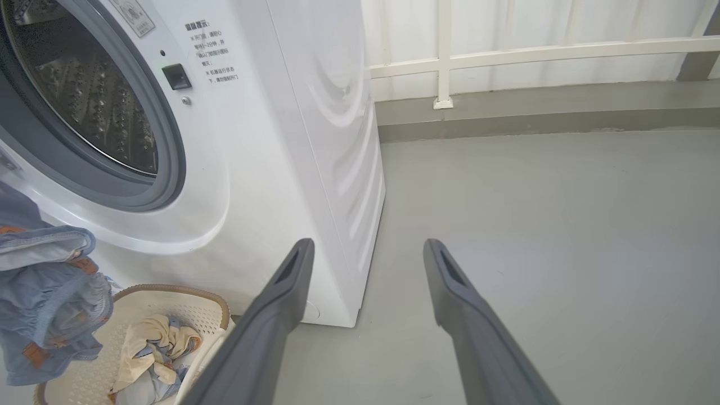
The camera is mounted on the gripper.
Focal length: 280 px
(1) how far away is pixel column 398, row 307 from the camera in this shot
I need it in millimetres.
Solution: about 530 mm
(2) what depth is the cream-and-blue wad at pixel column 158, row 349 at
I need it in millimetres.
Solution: about 478 mm
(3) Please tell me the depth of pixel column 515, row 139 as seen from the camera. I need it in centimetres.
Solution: about 90.4 cm
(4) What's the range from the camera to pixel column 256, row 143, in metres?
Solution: about 0.266 m
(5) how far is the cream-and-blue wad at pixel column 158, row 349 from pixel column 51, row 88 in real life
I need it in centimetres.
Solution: about 45.6 cm
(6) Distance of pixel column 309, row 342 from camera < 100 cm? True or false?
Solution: true
